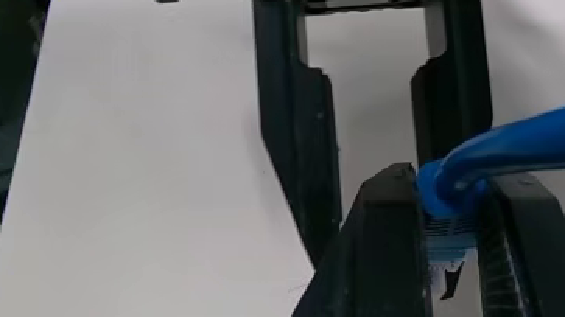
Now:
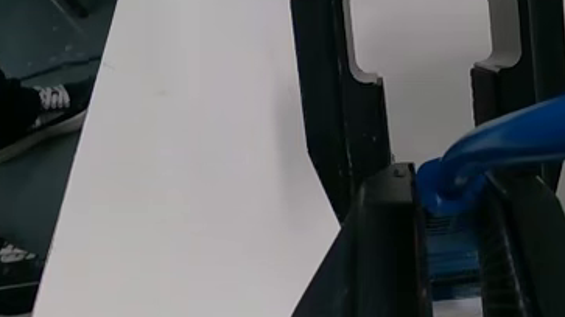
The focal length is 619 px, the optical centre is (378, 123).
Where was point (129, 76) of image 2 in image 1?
[87, 142]
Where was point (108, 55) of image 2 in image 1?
[62, 126]
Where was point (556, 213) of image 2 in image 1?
on the gripper
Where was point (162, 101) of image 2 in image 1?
[124, 160]
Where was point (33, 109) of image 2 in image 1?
out of view
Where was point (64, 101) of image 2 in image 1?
out of view
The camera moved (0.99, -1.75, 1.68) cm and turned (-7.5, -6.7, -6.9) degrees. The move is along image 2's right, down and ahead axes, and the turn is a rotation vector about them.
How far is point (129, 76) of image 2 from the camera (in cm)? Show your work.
Match in image 1: (87, 142)
Lens distortion: small
Corrected for the turn = (87, 142) rotated by (7.5, 6.7, 6.9) degrees = (174, 32)
Parallax in x = 174 - 129 = 45 px
Pixels from centre = 174 - 378 = -204 px
Depth = (focal length * move right - pixels from centre * move ahead) / parallax = (619 * 0.99 - (-204) * 1.68) / 45 = (612.81 - (-342.72)) / 45 = 955.53 / 45 = 21.2 cm
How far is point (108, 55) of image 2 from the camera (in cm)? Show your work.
Match in image 1: (62, 126)
Lens distortion: small
Corrected for the turn = (62, 126) rotated by (7.5, 6.7, 6.9) degrees = (152, 14)
Parallax in x = 152 - 108 = 44 px
Pixels from centre = 152 - 378 = -226 px
Depth = (focal length * move right - pixels from centre * move ahead) / parallax = (619 * 0.99 - (-226) * 1.68) / 44 = (612.81 - (-379.68)) / 44 = 992.49 / 44 = 22.6 cm
